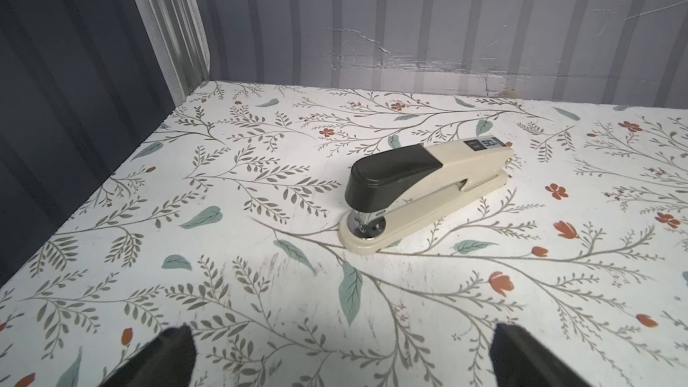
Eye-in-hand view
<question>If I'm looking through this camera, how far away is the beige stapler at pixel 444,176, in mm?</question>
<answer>228</answer>
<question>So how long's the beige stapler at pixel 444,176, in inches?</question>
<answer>5.6</answer>
